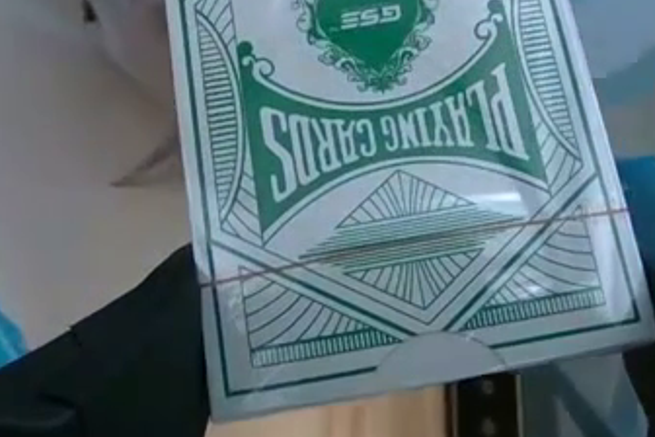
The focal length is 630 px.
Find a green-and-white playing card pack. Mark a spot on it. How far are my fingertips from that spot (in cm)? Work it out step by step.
Where the fingertips would meet: at (420, 279), depth ≈ 11.0 cm
Green-and-white playing card pack: at (394, 108), depth ≈ 10.0 cm
Forward = object depth − fingertip depth = 10.0 − 11.0 = -1.0 cm
Right of the fingertips ≈ -0.5 cm
Down from the fingertips ≈ -2.9 cm
Straight-line distance = √(forward² + right² + down²) = √((-1.0)² + (-0.5)² + (-2.9)²) = 3.1 cm
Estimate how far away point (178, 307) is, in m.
0.08
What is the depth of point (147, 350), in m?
0.07
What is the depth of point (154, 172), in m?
0.28
